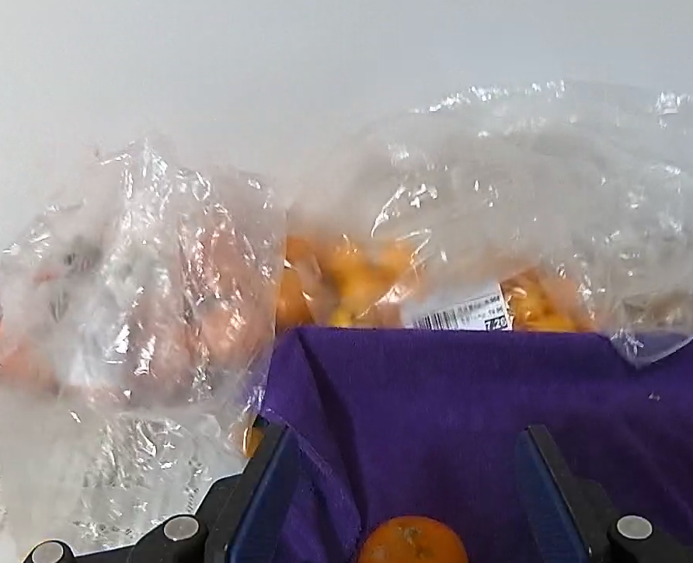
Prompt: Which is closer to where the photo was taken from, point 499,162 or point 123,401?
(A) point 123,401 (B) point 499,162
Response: A

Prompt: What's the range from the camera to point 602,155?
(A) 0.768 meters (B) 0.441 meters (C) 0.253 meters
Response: C

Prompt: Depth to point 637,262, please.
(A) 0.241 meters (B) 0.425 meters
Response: A

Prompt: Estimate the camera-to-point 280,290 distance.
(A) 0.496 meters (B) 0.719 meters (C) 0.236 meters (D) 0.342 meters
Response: C

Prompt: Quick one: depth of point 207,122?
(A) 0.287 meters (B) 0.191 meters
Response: A

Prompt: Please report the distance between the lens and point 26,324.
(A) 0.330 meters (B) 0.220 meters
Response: B

